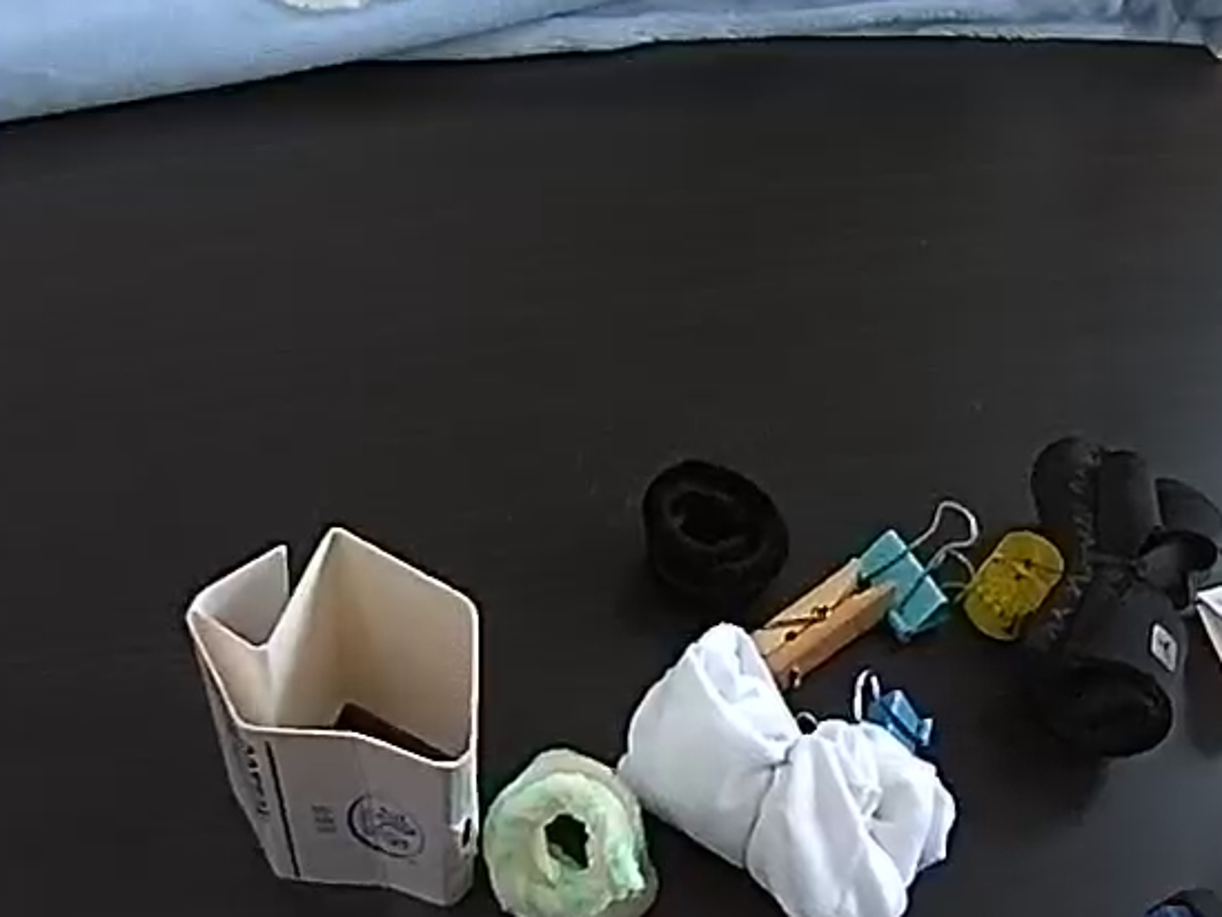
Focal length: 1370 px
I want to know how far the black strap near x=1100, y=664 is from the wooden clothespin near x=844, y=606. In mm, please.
64 millimetres.
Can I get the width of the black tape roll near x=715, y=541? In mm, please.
37 millimetres.
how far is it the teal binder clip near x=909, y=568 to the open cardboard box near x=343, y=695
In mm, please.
149 millimetres.
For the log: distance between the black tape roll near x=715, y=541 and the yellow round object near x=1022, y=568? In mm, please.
79 millimetres.
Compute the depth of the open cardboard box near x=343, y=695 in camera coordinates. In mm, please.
270 millimetres.
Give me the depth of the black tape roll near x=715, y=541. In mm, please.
345 millimetres.
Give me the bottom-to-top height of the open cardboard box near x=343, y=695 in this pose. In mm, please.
65 millimetres.
